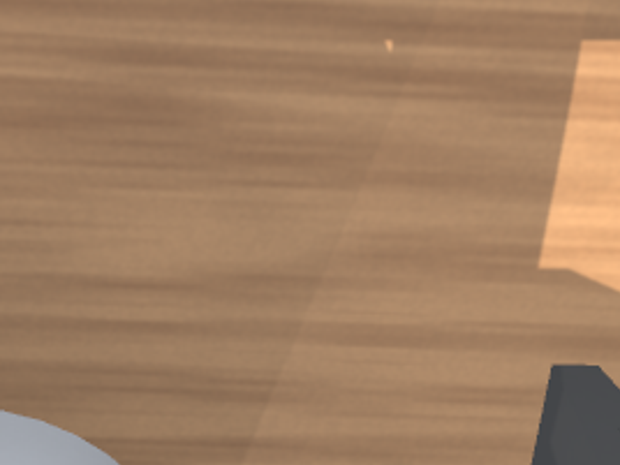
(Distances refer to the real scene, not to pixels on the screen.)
- Any idea how far the point at (345,8) is from the point at (35,47)? A rough figure will do.
- 1 inch
- What depth does the camera see the point at (239,461) at? A rough figure will do.
- 5 inches
- Distance of the point at (345,8) from the lens? A rough figure will do.
- 5 inches
- Does the point at (570,15) sit beyond the 2 inches mark from the camera? (Y/N)
- Y
- how far is the point at (93,368) from the point at (443,47) in real life
A rough figure will do.
- 2 inches
- what is distance of the point at (151,40) to the camera
A rough figure will do.
- 5 inches
- Depth reading at the point at (93,368)? A rough figure will do.
- 5 inches
- Range to the point at (443,47)? A rough figure will do.
- 5 inches
